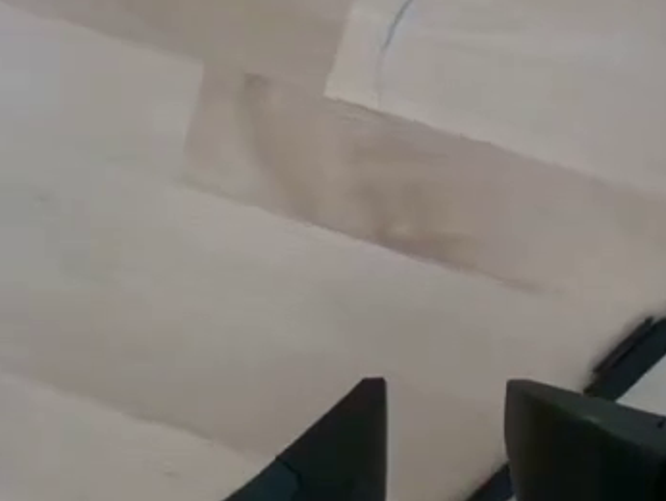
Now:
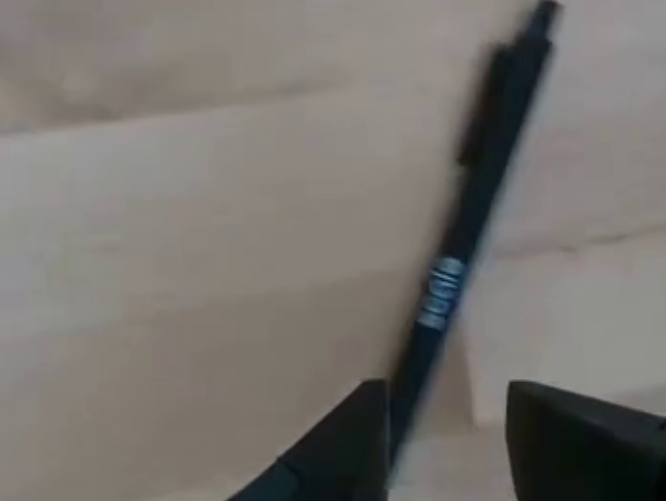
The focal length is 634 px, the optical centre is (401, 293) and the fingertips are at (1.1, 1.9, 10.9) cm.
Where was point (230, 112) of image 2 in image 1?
[477, 279]
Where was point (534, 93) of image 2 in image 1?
[663, 356]
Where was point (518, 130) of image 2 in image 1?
[640, 371]
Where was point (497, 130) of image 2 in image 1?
[628, 364]
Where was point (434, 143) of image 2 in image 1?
[584, 352]
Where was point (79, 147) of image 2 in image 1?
[384, 258]
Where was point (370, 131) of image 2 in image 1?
[549, 327]
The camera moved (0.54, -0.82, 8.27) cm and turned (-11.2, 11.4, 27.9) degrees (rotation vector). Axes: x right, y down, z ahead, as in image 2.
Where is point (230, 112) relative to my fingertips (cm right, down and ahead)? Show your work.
In image 1: (477, 279)
Lens distortion: small
Corrected for the turn = (477, 279) rotated by (11.2, -11.4, -27.9) degrees = (309, 153)
Shift in x = 309 - 230 = 79 px
Pixels from centre = 309 - 401 = -92 px
Depth = (focal length * move right - pixels from centre * move ahead) / shift = (634 * 0.54 - (-92) * 8.27) / 79 = (342.36 - (-760.84)) / 79 = 1103.2 / 79 = 14.0 cm
Right of the camera = (x - centre x) * depth / focal length = (230 - 401) * 14.0 / 634 = -3.8 cm
Down from the camera = (y - centre y) * depth / focal length = (112 - 293) * 14.0 / 634 = -4.0 cm
Offset = (right, down, depth) - fingertips = (-3.8, -4.0, 14.0) - (1.1, 1.9, 10.9) = (-4.9, -5.9, 3.1) cm
If I closed now, would that point be between the fingertips? no
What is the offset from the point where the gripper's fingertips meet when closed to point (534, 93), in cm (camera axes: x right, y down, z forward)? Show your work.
In image 1: (663, 356)
Lens distortion: small
Corrected for the turn = (663, 356) rotated by (11.2, -11.4, -27.9) degrees = (502, 141)
Shift in y = 141 - 93 = 48 px
Pixels from centre = 141 - 293 = -152 px
Depth = (focal length * move down - pixels from centre * move ahead) / shift = (634 * (-0.82) - (-152) * 8.27) / 48 = (-519.88 - (-1257.04)) / 48 = 737.16 / 48 = 15.4 cm
Right of the camera = (x - centre x) * depth / focal length = (534 - 401) * 15.4 / 634 = 3.2 cm
Down from the camera = (y - centre y) * depth / focal length = (93 - 293) * 15.4 / 634 = -4.9 cm
Offset = (right, down, depth) - fingertips = (3.2, -4.9, 15.4) - (1.1, 1.9, 10.9) = (2.1, -6.8, 4.5) cm
If I closed now, would that point be between the fingertips? no
